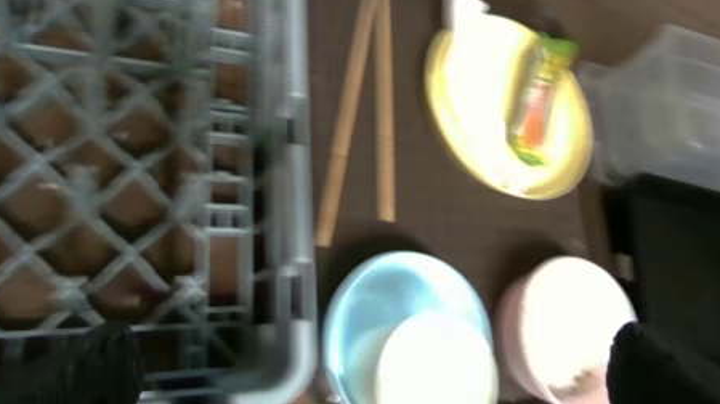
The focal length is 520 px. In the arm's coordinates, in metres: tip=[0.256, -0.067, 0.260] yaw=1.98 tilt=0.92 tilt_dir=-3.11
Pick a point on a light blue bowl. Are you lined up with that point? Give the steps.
Light blue bowl: at (401, 286)
Where the gripper would land if lowered straight down: (173, 362)
Gap right in the picture: about 0.148 m
Gap up in the picture: about 0.055 m
Picture right, in the arm's axes = (cos(yaw), sin(yaw)) = (cos(1.98), sin(1.98)) = (-0.398, 0.917)
Picture up, in the arm's axes = (-sin(yaw), cos(yaw)) = (-0.917, -0.398)
Move = gap right * picture right + gap up * picture up = 0.148 * (-0.398, 0.917) + 0.055 * (-0.917, -0.398) = (-0.109, 0.114) m
Goal = tip + move = (0.256, -0.067) + (-0.109, 0.114) = (0.147, 0.047) m
Distance to move = sqrt((-0.109)^2 + 0.114^2) = 0.158 m
Lined up (within 0.02 m)? 0.158 >= 0.02, so no
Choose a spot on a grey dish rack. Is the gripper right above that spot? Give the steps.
Grey dish rack: at (80, 145)
Where the gripper would land if lowered straight down: (173, 362)
Gap right in the picture: about -0.075 m
Gap up in the picture: about 0.127 m
Picture right, in the arm's axes = (cos(yaw), sin(yaw)) = (cos(1.98), sin(1.98)) = (-0.398, 0.917)
Picture up, in the arm's axes = (-sin(yaw), cos(yaw)) = (-0.917, -0.398)
Move = gap right * picture right + gap up * picture up = -0.075 * (-0.398, 0.917) + 0.127 * (-0.917, -0.398) = (-0.087, -0.119) m
Goal = tip + move = (0.256, -0.067) + (-0.087, -0.119) = (0.169, -0.186) m
Distance to move = sqrt((-0.087)^2 + (-0.119)^2) = 0.147 m
Lined up (within 0.02 m)? 0.147 >= 0.02, so no
